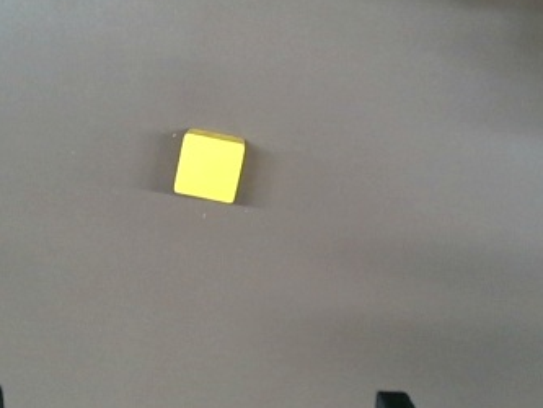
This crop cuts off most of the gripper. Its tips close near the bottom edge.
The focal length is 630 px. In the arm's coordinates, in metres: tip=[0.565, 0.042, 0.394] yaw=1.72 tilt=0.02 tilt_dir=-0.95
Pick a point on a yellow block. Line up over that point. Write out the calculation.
Yellow block: at (209, 167)
Going straight down, the gripper lands at: (227, 197)
Gap right in the picture ≈ -0.015 m
Gap up in the picture ≈ 0.024 m
Picture right, in the arm's axes = (cos(yaw), sin(yaw)) = (cos(1.72), sin(1.72)) = (-0.149, 0.989)
Picture up, in the arm's axes = (-sin(yaw), cos(yaw)) = (-0.989, -0.149)
Move = gap right × picture right + gap up × picture up = -0.015 × (-0.149, 0.989) + 0.024 × (-0.989, -0.149) = (-0.022, -0.018) m
Goal = tip + move = (0.565, 0.042) + (-0.022, -0.018) = (0.543, 0.024) m
Length of the move = √((-0.022)² + (-0.018)²) = 0.028 m
Lined up before moving (within 0.02 m)? 0.028 ≥ 0.02, so no
